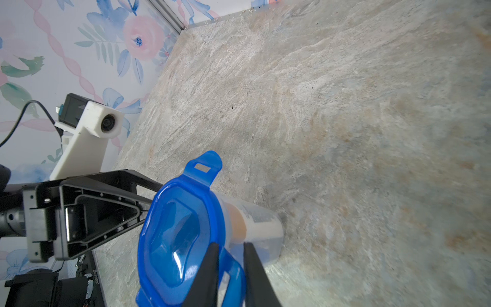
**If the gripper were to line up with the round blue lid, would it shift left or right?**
left

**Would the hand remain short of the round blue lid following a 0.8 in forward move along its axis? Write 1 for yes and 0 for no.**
1

